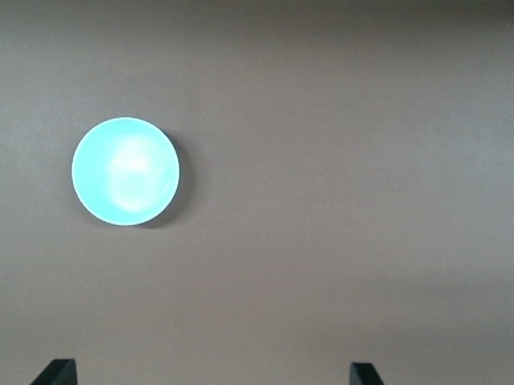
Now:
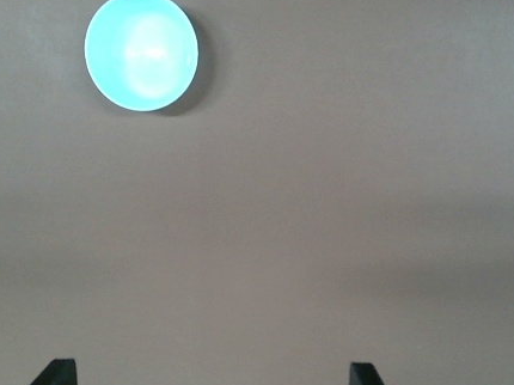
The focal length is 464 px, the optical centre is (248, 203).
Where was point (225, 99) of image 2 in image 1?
[203, 214]
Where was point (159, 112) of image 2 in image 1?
[141, 226]
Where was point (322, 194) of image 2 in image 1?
[295, 305]
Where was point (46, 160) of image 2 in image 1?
[24, 270]
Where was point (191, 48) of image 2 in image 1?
[173, 167]
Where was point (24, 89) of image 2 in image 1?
[9, 200]
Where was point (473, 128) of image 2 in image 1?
[434, 243]
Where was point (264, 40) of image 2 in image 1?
[240, 161]
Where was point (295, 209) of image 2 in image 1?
[270, 320]
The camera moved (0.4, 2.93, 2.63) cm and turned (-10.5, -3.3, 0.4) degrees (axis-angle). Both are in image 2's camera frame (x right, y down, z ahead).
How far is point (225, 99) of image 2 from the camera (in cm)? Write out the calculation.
Match in image 1: (203, 214)
Lens distortion: small
With the camera's turn undone = (203, 214) rotated by (10.5, 3.3, -0.4) degrees = (229, 129)
Parallax in y = 129 − 99 = 30 px
Pixels from centre = 129 − 203 = -74 px
Depth = (focal length × move down − pixels from centre × move ahead) ÷ parallax = (464 × 2.93 − (-74) × 2.63) ÷ 30 = (1359.52 − (-194.62)) ÷ 30 = 1554.14 ÷ 30 = 51.8 cm
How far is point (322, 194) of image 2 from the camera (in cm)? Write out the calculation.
Match in image 1: (295, 305)
Lens distortion: small
With the camera's turn undone = (295, 305) rotated by (10.5, 3.3, -0.4) degrees = (321, 218)
Parallax in y = 218 − 194 = 24 px
Pixels from centre = 218 − 203 = 15 px
Depth = (focal length × move down − pixels from centre × move ahead) ÷ parallax = (464 × 2.93 − 15 × 2.63) ÷ 24 = (1359.52 − 39.45) ÷ 24 = 1320.07 ÷ 24 = 55.0 cm
